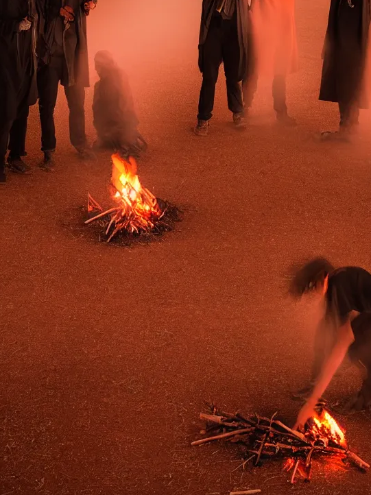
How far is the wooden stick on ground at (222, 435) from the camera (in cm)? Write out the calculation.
Endpoints: (191, 443), (254, 428)
True size ≈ 33.1 cm
Apparent size = √((254 − 191)² + (443 − 428)²) = 65 px
Focal length ≈ 780 px
Distance = focal length × true size ÷ apparent size = 780 × 33.1 ÷ 65 = 397.2 cm
